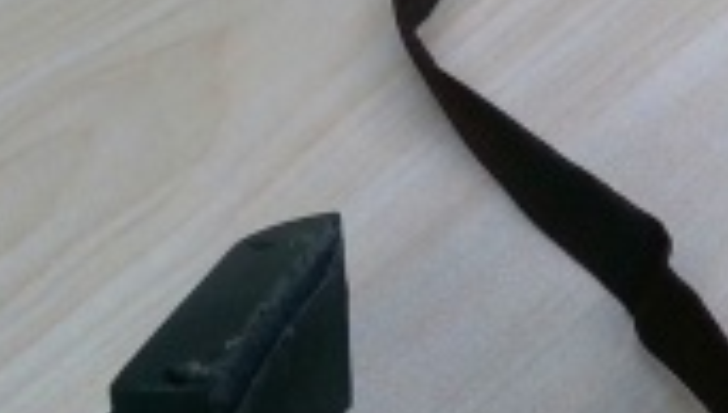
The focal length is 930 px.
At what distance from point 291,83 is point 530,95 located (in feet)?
0.15

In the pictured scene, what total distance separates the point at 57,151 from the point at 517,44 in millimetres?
86

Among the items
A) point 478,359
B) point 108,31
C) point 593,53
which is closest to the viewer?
point 478,359

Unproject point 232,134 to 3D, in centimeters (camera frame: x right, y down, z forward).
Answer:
(-2.3, -1.3, 17.5)

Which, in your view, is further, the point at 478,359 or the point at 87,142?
the point at 87,142

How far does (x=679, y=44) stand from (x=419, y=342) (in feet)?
0.23

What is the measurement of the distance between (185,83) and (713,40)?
0.322 ft

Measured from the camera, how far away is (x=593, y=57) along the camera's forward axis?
163mm

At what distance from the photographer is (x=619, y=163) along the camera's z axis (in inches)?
6.00

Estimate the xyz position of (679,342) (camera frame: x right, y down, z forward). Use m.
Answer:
(0.047, 0.021, 0.133)

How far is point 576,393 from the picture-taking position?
0.14m

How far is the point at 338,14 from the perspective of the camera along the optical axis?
0.18 m

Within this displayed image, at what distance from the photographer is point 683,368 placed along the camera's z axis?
5.20 inches

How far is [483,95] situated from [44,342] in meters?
0.08

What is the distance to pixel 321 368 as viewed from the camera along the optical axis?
3.48 inches

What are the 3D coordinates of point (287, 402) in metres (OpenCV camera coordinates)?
(-0.006, 0.016, 0.080)

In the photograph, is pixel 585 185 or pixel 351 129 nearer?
pixel 585 185

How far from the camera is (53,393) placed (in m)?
0.16

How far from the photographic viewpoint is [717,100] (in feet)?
0.50

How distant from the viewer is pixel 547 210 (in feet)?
0.49

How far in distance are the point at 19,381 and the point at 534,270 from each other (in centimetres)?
8.5

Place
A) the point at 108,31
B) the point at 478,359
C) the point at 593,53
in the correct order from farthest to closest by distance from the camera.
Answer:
1. the point at 108,31
2. the point at 593,53
3. the point at 478,359
